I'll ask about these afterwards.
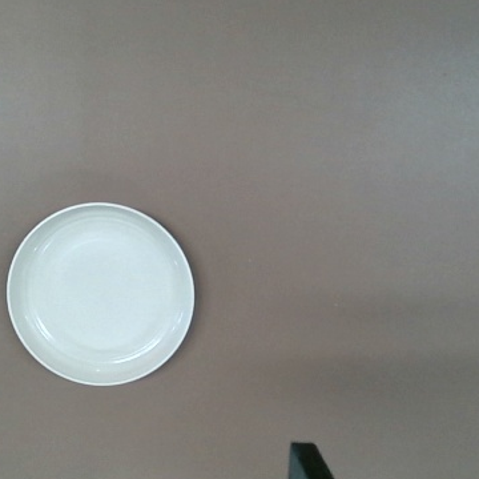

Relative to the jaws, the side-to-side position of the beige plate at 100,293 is 0.068 m to the left.
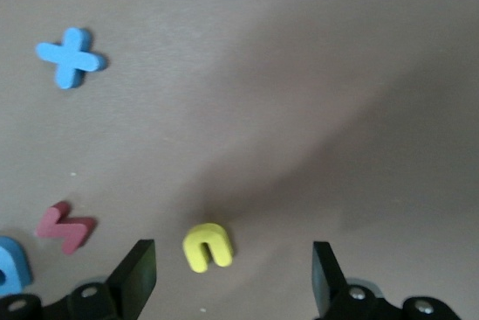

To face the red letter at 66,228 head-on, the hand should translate 0.096 m to the left and 0.003 m up.
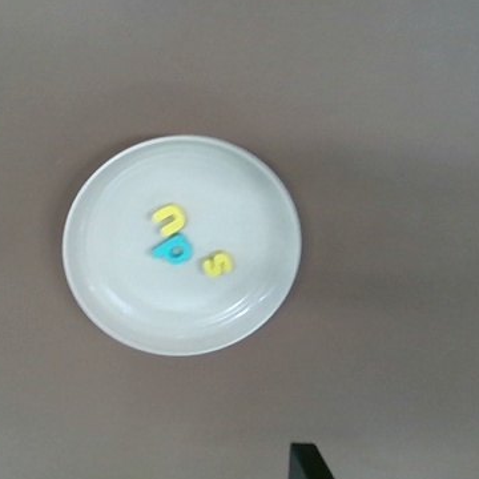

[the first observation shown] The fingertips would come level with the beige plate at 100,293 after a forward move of 0.399 m.
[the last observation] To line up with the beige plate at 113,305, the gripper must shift left.
